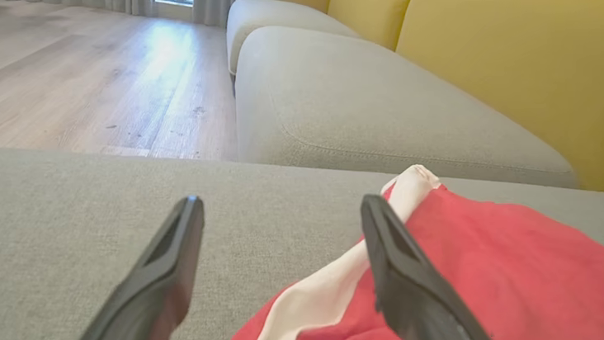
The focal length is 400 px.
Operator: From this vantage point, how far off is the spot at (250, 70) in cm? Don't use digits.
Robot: One hundred nine centimetres
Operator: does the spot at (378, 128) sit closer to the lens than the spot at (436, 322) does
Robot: No
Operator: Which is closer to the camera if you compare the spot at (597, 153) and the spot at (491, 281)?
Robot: The spot at (491, 281)
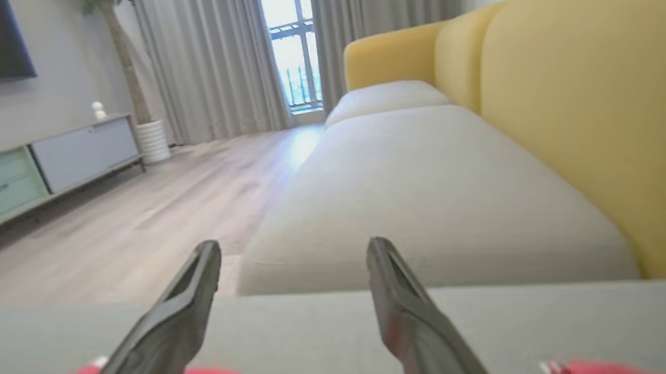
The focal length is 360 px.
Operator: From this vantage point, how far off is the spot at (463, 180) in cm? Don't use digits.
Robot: Sixty-six centimetres
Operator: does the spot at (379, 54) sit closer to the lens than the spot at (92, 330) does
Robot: No
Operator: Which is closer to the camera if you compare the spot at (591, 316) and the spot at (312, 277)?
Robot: The spot at (591, 316)
